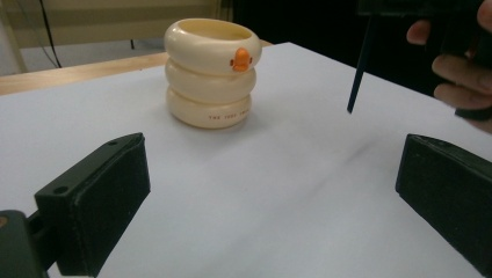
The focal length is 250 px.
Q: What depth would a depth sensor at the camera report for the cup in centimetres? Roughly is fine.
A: 24 centimeters
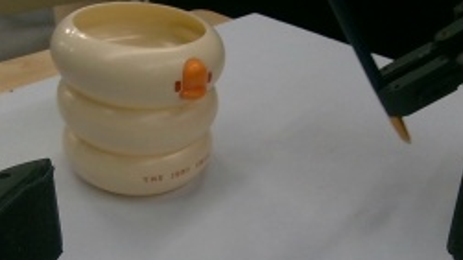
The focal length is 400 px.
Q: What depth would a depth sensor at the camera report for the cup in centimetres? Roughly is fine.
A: 21 centimeters
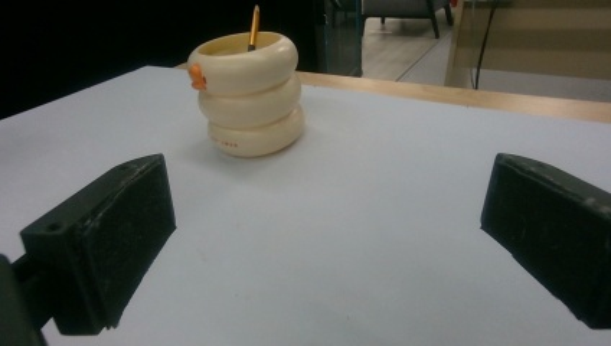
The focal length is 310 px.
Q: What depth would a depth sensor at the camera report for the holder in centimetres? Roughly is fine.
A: 27 centimeters
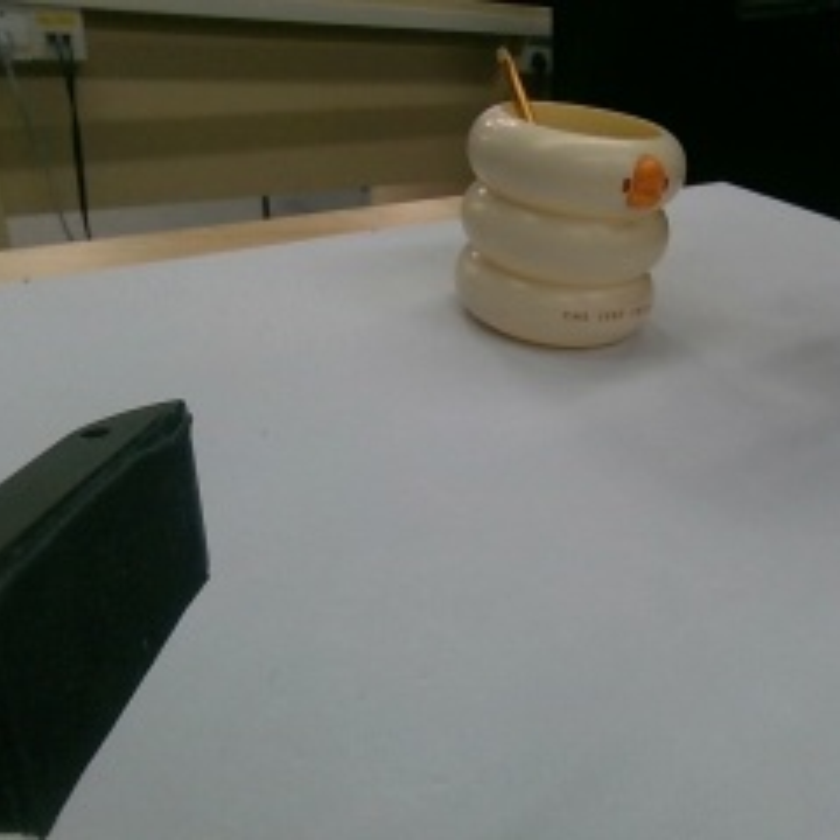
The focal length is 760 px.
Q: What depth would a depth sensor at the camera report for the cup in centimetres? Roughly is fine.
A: 34 centimeters
